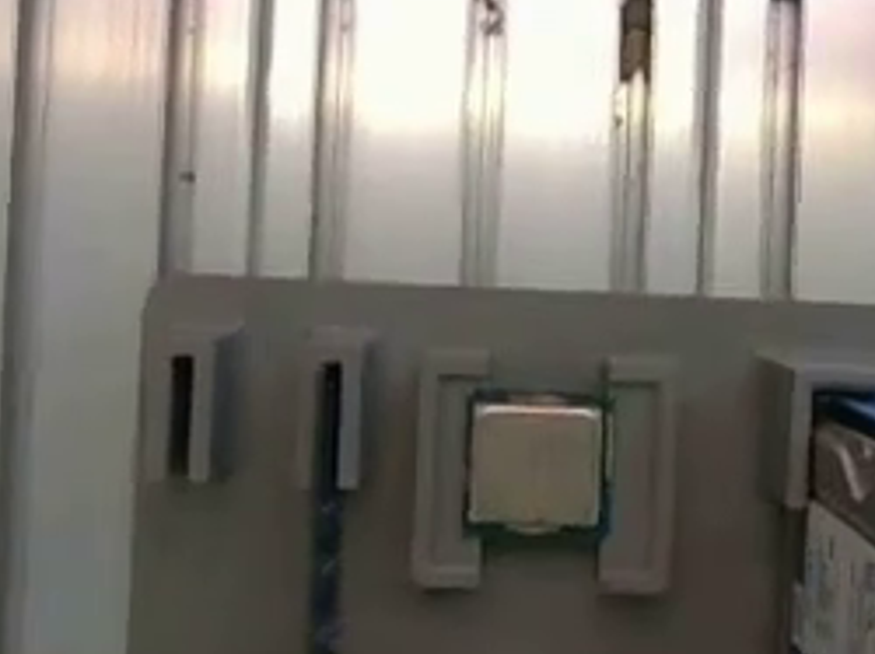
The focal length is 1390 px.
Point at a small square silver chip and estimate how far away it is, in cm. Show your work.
Location: (540, 449)
Opposite edges: (472, 463), (605, 470)
Size in the image = √((605 − 472)² + (470 − 463)²) = 133 px
Physical size ≈ 3.3 cm
Depth = focal length × physical size / size in the image = 1390 × 3.3 / 133 = 34.5 cm
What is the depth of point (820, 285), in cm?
37.1
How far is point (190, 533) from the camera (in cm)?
35.6
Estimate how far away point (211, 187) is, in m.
0.367
